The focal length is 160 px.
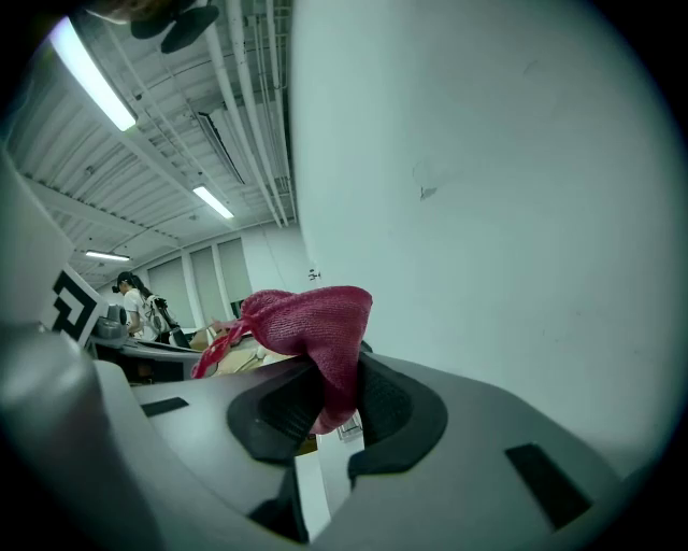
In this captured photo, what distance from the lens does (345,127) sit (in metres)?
0.297

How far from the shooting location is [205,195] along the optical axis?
182.5 centimetres

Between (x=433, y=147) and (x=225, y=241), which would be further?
(x=225, y=241)

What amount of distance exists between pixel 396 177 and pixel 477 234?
0.145 m

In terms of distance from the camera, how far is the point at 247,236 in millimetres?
3842

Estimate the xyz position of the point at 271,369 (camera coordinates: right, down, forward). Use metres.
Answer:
(-0.037, 0.051, 0.073)

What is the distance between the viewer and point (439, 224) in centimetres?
16.7

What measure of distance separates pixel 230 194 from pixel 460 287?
3509mm

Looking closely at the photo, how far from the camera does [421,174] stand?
6.53 inches

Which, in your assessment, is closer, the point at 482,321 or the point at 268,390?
the point at 268,390

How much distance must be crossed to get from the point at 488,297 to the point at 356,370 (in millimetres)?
145

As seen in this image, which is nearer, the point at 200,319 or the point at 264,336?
the point at 264,336

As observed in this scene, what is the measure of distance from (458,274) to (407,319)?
6.14 inches

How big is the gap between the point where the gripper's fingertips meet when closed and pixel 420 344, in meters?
0.229

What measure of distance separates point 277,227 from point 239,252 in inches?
47.63

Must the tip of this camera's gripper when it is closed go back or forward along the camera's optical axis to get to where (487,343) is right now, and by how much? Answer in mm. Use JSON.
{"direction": "forward", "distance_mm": 25}

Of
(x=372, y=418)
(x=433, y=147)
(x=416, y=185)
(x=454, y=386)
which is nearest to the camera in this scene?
(x=454, y=386)

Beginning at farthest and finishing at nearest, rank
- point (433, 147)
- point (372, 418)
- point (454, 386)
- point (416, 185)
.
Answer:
point (416, 185) → point (433, 147) → point (372, 418) → point (454, 386)

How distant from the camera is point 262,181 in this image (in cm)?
205.9

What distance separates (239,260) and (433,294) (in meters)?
4.542

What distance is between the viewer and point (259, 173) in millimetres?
1859

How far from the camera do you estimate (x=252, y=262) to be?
380.3 centimetres

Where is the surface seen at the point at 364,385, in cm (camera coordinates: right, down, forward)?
(1.3, 6.6, 8.2)

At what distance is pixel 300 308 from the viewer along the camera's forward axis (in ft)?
0.305

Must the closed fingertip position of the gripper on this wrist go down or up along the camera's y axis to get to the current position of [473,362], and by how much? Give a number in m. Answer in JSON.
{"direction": "down", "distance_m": 0.058}

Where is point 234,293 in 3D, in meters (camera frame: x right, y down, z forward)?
(-2.732, 0.531, 3.671)

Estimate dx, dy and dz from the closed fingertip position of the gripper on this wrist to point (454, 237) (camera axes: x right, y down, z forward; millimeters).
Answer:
(128, -91, 46)
